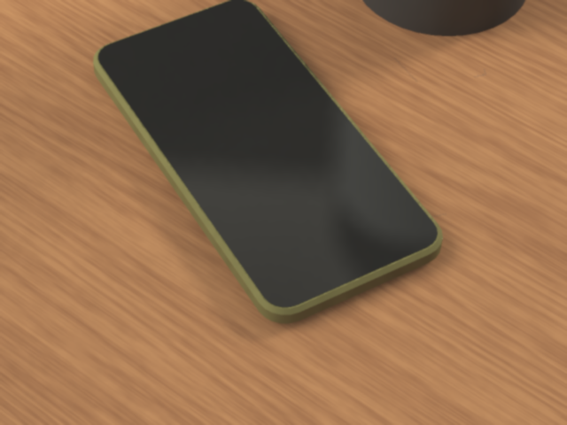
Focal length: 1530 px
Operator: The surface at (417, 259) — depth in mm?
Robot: about 542 millimetres
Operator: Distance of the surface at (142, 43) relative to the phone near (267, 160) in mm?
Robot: about 80 millimetres
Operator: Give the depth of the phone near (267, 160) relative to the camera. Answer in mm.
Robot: about 569 millimetres
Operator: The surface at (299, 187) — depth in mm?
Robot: about 561 millimetres
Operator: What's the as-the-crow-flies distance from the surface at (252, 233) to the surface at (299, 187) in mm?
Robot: about 28 millimetres
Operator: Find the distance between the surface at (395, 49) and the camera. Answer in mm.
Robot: about 622 millimetres
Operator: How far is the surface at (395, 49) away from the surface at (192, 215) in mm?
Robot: about 121 millimetres
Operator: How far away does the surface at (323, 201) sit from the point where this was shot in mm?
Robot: about 557 millimetres
